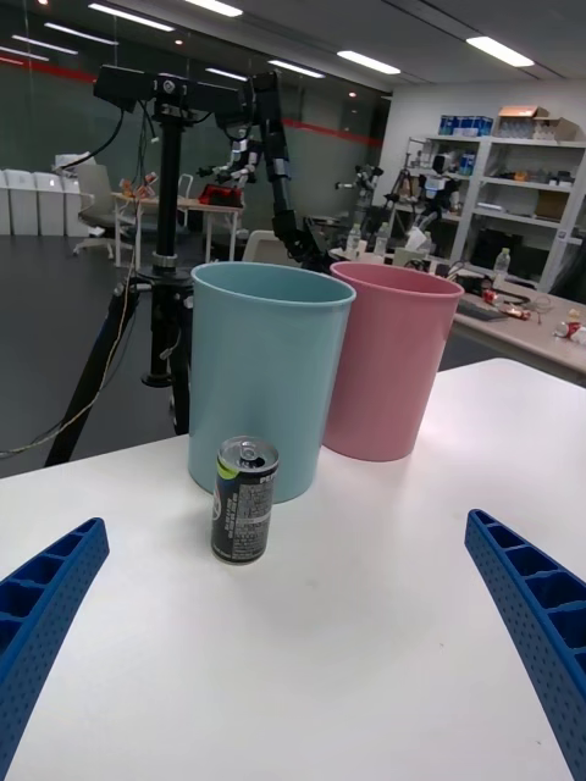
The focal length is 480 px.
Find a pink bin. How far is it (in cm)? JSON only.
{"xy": [396, 339], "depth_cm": 54.0}
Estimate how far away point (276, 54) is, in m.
6.636
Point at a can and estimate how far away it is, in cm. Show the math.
Location: (244, 483)
Edges: (238, 562), (249, 437)
Apparent size = √((249 - 238)² + (562 - 437)²) = 125 px
Real size ≈ 11.1 cm
Depth = focal length × real size / apparent size = 480 × 11.1 / 125 = 42.6 cm
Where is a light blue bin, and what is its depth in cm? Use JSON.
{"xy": [271, 354], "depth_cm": 42.7}
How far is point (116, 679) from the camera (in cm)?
31.7
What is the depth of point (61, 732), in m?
0.284
